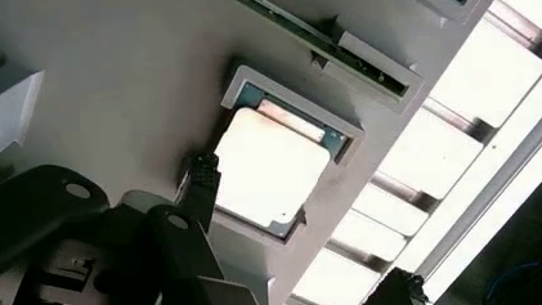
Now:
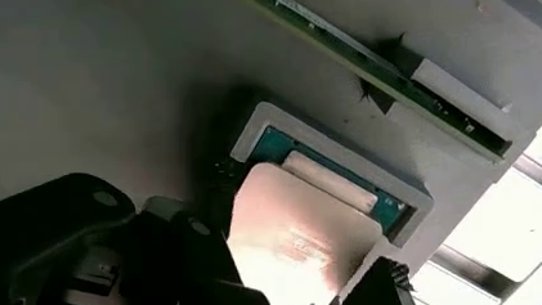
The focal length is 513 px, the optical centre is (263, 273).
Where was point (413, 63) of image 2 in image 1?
[340, 35]
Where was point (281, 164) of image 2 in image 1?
[256, 108]
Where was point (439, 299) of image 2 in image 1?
[382, 215]
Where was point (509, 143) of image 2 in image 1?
[407, 87]
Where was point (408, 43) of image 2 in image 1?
[340, 22]
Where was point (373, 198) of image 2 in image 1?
[322, 132]
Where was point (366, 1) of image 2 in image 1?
out of view
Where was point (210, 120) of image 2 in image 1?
[206, 80]
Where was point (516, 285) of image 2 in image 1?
[438, 201]
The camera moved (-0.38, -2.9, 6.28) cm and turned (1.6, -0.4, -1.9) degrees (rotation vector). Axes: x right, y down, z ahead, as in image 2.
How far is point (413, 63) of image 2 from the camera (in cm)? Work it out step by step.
Match in image 1: (340, 35)
Lens distortion: small
Without the rotation = (340, 35) rotated by (-1.6, 0.4, 1.9) degrees = (350, 55)
Disparity in x = 350 - 413 = -63 px
Pixels from centre = 350 - 263 = 87 px
Depth = (focal length * move right - pixels from centre * move ahead) / disparity = (513 * (-0.38) - 87 * 6.28) / (-63) = (-194.94 - 546.36) / (-63) = -741.3 / (-63) = 11.8 cm
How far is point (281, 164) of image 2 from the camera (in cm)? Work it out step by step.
Match in image 1: (256, 108)
Lens distortion: small
Without the rotation = (256, 108) rotated by (-1.6, 0.4, 1.9) degrees = (265, 124)
Disparity in y = 124 - 164 = -40 px
Pixels from centre = 124 - 273 = -149 px
Depth = (focal length * move down - pixels from centre * move ahead) / disparity = (513 * (-2.9) - (-149) * 6.28) / (-40) = (-1487.7 - (-935.72)) / (-40) = -551.98 / (-40) = 13.8 cm
